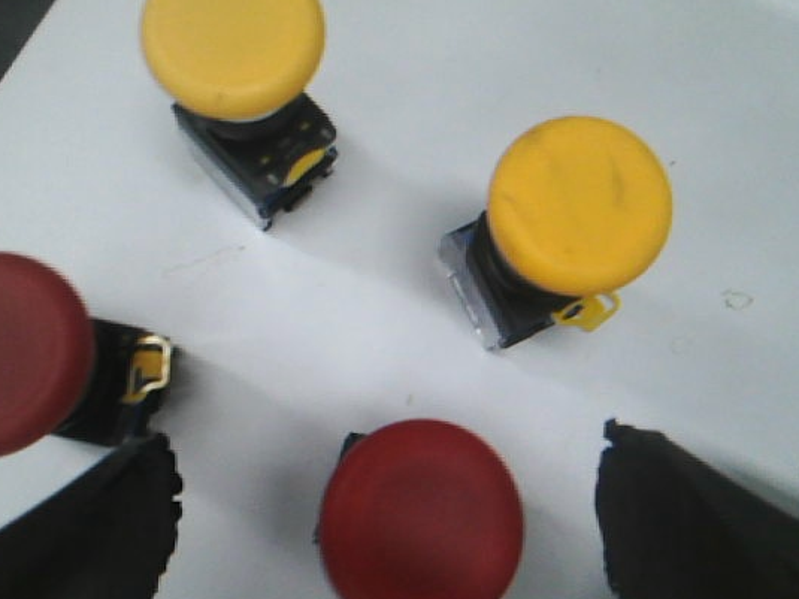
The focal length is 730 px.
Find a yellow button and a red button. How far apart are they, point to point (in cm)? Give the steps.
Yellow button: at (580, 193), depth ~ 15.0 cm
Red button: at (420, 522), depth ~ 13.4 cm
Offset across the image ~ 7.1 cm
Depth offset = 15.0 - 13.4 = 1.6 cm
Total distance = sqrt(offset across the image**2 + depth offset**2) = sqrt(7.1**2 + 1.6**2) = 7.3 cm
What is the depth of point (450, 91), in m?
0.234
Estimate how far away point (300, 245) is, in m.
0.221
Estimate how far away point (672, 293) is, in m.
0.225
